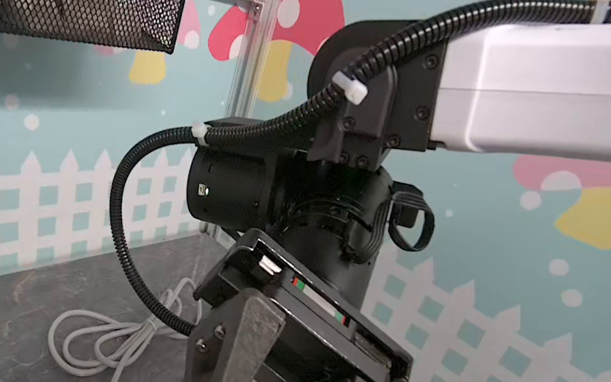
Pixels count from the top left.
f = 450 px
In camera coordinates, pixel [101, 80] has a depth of 64.1 cm.
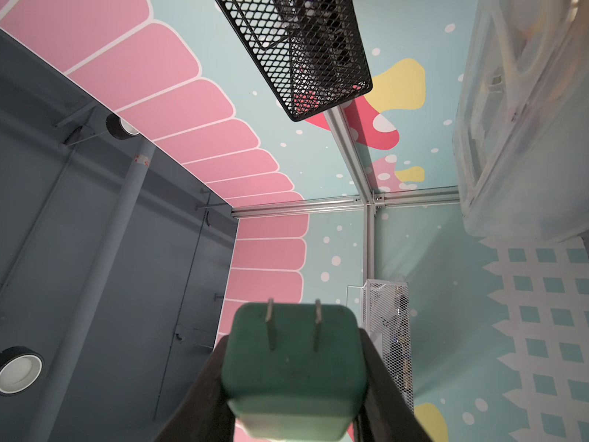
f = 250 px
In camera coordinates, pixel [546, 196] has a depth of 26.5 cm.
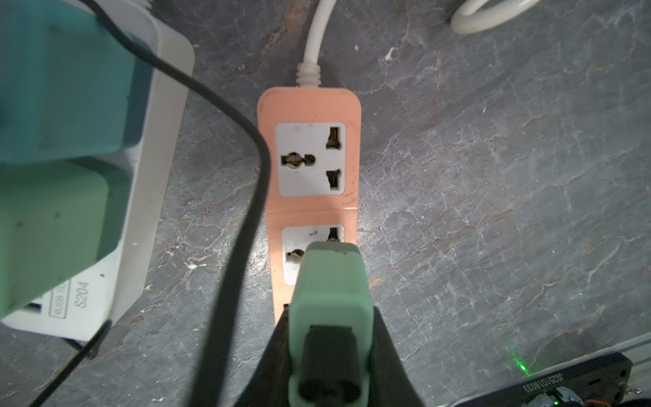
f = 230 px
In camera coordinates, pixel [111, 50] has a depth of 7.2 cm.
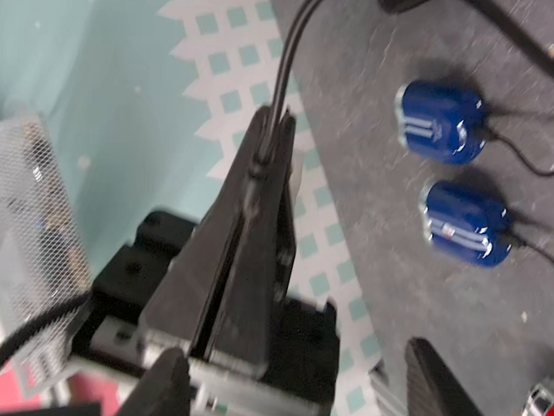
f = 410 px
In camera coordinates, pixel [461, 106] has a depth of 26.9 cm.
